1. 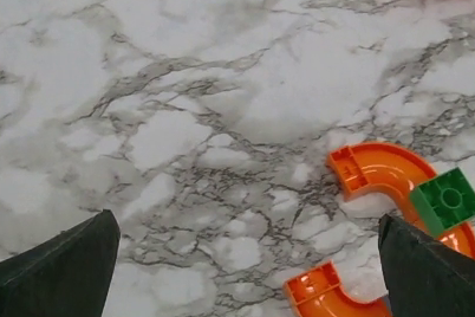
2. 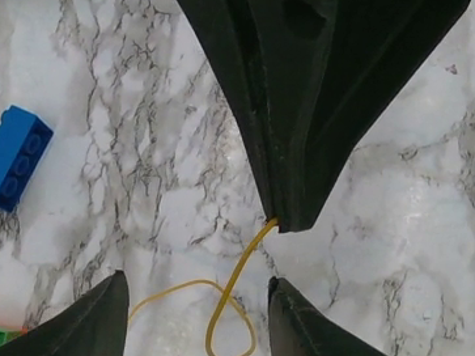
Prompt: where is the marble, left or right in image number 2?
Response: Right.

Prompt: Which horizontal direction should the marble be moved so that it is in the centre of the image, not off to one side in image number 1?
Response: Right.

